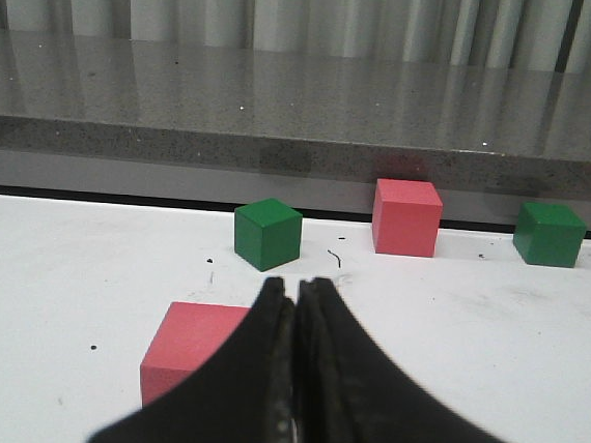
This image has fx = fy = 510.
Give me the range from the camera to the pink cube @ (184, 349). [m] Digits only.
0.294
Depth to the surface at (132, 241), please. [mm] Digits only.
519
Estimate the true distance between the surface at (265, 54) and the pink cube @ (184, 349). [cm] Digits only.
87.7
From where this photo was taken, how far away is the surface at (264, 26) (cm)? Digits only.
108.9
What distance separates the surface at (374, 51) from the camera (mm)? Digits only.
1131
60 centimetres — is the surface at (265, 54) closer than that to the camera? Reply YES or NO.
NO
